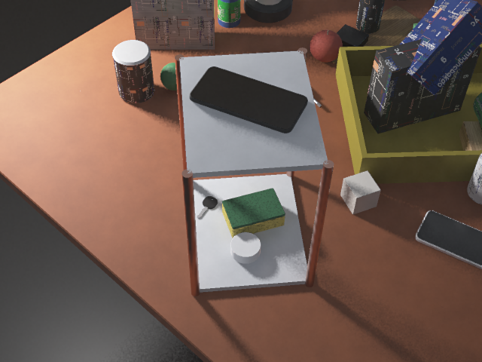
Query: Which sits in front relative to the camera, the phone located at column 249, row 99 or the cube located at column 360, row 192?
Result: The phone.
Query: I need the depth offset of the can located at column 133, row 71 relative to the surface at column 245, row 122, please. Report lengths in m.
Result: 0.38 metres.
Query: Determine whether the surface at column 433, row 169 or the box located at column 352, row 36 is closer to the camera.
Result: The surface at column 433, row 169.
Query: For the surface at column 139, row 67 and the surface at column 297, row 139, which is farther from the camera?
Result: The surface at column 139, row 67.
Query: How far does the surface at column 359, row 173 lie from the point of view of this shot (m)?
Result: 1.31 metres.
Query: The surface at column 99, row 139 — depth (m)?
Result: 1.42 metres.
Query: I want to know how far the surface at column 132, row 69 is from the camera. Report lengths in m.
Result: 1.41 metres.
